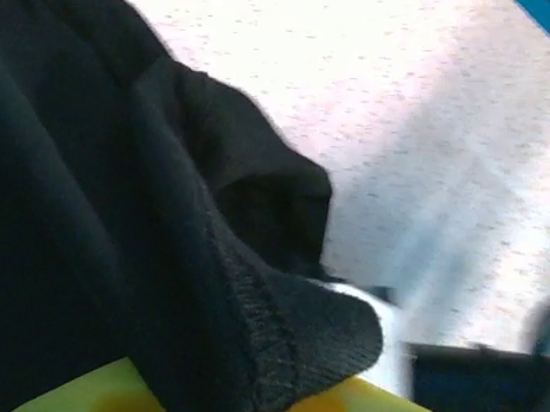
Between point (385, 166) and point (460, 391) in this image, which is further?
point (385, 166)

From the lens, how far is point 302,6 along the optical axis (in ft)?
1.344

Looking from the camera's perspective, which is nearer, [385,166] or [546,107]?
[385,166]

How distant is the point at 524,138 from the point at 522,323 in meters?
0.156

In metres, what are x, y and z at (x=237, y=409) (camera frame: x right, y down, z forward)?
(-0.005, 0.024, 0.066)

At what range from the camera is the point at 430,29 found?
1.524ft

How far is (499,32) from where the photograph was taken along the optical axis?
0.504 m

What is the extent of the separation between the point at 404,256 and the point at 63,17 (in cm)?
26.6

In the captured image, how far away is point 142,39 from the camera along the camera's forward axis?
310 mm

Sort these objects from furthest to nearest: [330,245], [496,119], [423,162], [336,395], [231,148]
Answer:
[496,119], [423,162], [330,245], [231,148], [336,395]

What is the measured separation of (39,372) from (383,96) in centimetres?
30.3

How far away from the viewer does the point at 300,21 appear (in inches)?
15.88

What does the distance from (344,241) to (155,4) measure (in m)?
0.202

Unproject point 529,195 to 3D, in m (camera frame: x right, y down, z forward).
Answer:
(0.200, -0.009, 0.453)

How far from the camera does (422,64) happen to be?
1.463ft

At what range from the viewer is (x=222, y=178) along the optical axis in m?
0.301

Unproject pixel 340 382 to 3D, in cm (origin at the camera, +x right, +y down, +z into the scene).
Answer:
(0.8, 2.3, 7.5)

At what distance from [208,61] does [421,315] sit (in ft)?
0.715

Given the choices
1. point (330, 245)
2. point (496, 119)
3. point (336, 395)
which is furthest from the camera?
point (496, 119)

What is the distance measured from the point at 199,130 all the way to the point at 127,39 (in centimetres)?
6.9

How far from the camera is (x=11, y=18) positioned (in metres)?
0.277

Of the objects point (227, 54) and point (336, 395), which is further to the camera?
point (227, 54)

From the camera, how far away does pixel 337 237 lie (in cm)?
36.1
